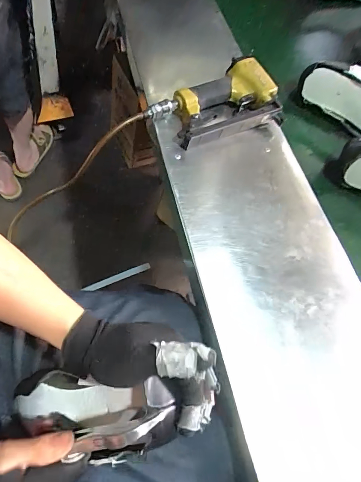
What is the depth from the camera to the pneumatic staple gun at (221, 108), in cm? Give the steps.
Edges: (177, 115), (275, 83)
True span across the line of sight ~ 17.7 cm
Span in pixels = sqrt((275 - 177)**2 + (115 - 83)**2) = 103 px
Focal length ~ 330 px
Depth = focal length * true span / span in pixels = 330 * 17.7 / 103 = 56.7 cm
